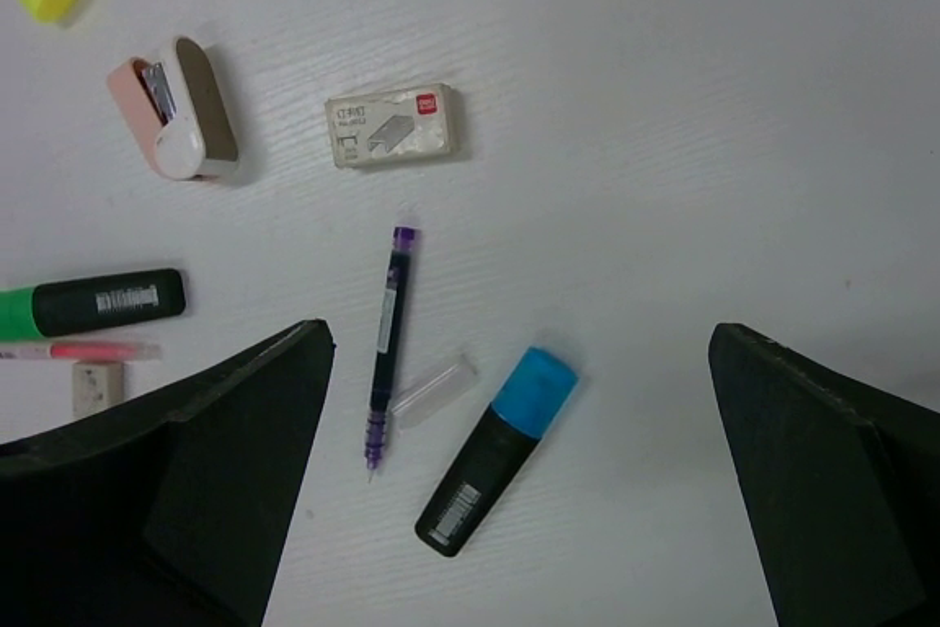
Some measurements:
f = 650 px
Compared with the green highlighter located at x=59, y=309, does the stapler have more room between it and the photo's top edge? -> no
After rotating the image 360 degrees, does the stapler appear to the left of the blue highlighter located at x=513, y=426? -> yes
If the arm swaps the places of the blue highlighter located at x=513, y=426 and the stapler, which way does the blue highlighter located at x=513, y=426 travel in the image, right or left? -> left
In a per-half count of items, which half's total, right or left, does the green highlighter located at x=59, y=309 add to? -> left
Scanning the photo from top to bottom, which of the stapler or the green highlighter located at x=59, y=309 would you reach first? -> the stapler
